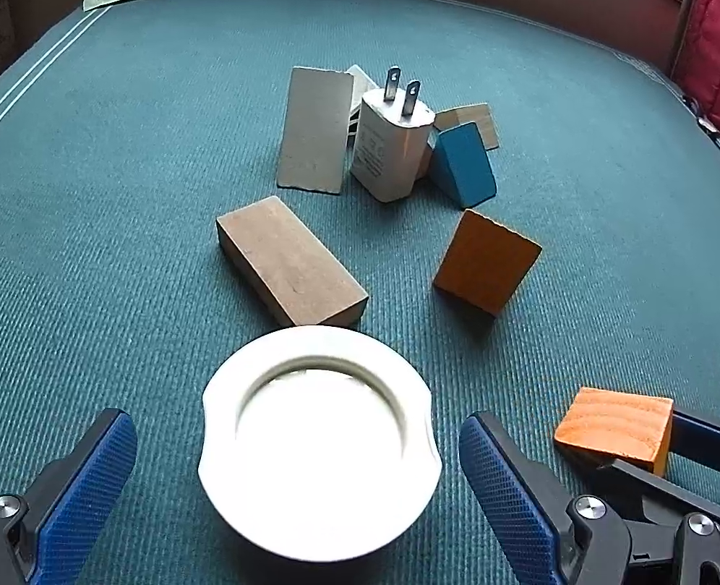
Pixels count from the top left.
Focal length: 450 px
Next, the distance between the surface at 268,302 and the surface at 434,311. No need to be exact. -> Approximately 6cm.
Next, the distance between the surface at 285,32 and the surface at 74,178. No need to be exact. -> Approximately 22cm.
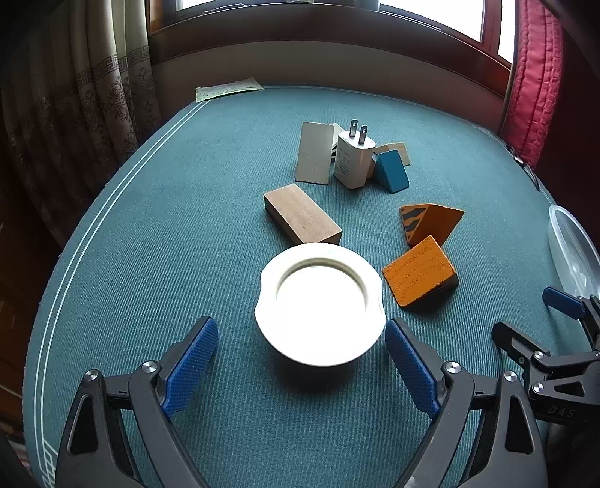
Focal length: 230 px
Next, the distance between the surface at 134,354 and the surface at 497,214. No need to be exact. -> Approximately 36cm.
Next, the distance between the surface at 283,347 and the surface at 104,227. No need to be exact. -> Approximately 21cm.
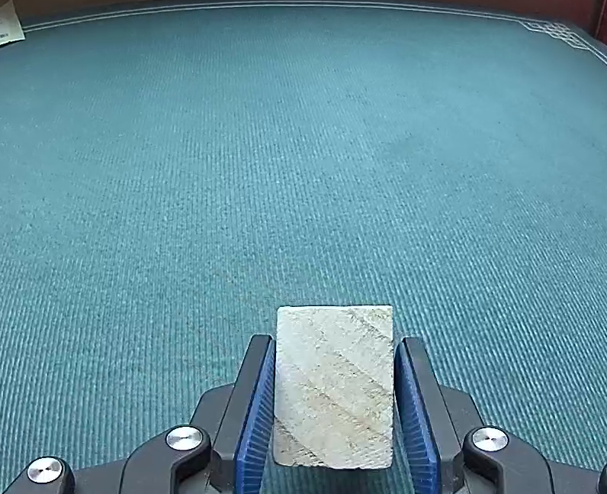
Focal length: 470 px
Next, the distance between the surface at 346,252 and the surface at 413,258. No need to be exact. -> Approximately 3cm.
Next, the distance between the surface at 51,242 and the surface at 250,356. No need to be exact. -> Approximately 14cm.
